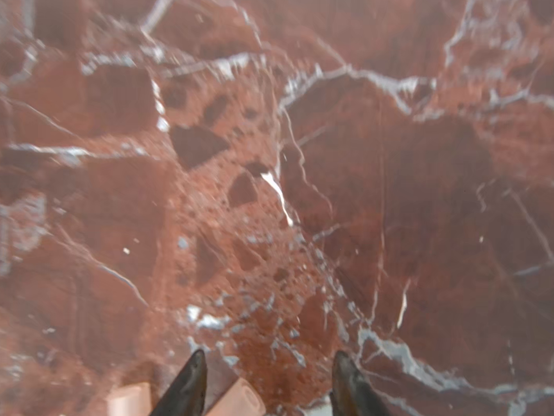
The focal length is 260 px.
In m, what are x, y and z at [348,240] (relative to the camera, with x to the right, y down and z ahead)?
(0.033, 0.015, 0.125)

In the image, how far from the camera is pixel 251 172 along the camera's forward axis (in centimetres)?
13.1

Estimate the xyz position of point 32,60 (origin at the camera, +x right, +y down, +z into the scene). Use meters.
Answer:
(-0.138, -0.078, 0.144)

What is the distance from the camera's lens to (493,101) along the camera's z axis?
14.0cm

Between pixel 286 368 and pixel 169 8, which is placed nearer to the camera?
pixel 286 368

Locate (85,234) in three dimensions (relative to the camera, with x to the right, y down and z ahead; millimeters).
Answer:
(-94, 12, 124)

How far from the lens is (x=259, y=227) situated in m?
0.13

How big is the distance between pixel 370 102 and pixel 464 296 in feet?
0.32

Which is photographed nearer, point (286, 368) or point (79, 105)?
point (286, 368)

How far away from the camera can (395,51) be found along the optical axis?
14.5 cm

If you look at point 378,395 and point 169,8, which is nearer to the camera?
point 378,395

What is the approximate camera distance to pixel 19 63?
0.14 meters

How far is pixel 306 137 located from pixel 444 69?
8.1 centimetres

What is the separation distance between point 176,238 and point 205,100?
0.07 m

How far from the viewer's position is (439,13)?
0.15 m

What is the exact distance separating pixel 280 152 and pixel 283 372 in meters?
0.10

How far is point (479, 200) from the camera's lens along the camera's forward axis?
0.425ft

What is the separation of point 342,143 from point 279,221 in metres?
0.05

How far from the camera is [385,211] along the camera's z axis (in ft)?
0.42

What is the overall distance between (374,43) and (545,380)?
16.5 cm

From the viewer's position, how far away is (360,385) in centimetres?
7.4
